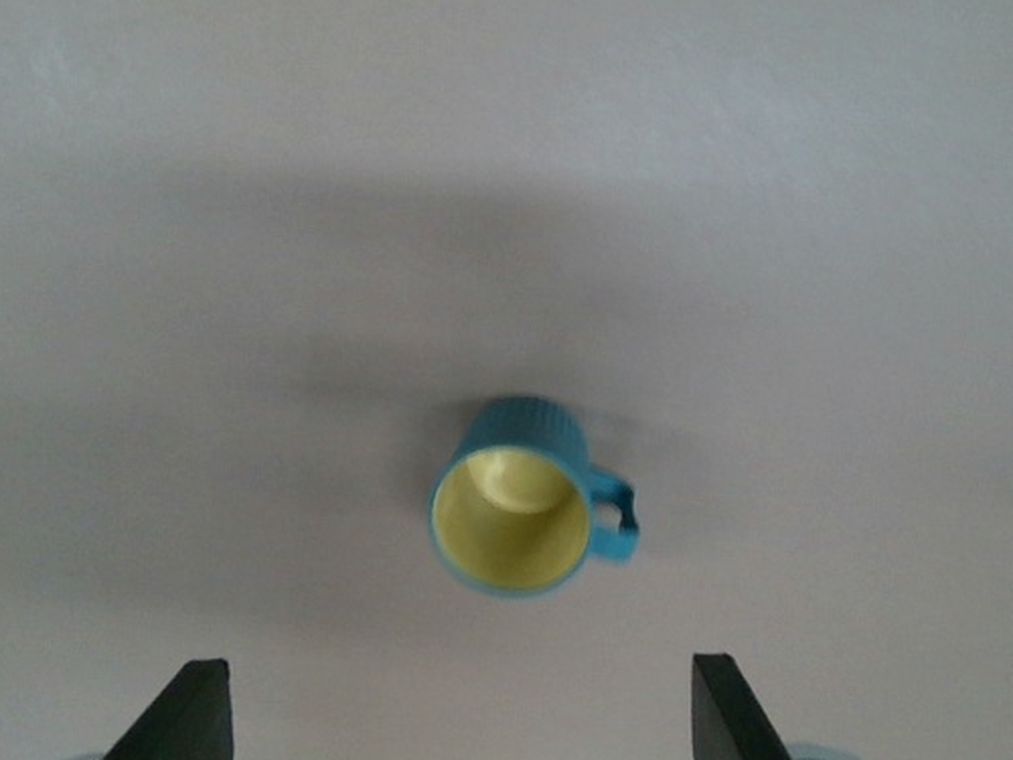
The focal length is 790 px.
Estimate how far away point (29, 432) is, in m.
0.506
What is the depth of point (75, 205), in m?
0.464
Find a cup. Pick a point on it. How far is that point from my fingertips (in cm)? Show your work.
Where the fingertips would meet: pixel (461, 669), depth ≈ 16.4 cm
Cup: pixel (519, 493), depth ≈ 47.9 cm
Ahead = object depth - fingertip depth = 47.9 - 16.4 = 31.5 cm
Right of the fingertips ≈ 1.4 cm
Down from the fingertips ≈ 0.7 cm
Straight-line distance = sqrt(ahead^2 + right^2 + down^2) = sqrt(31.5^2 + 1.4^2 + 0.7^2) = 31.5 cm
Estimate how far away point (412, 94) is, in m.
0.428
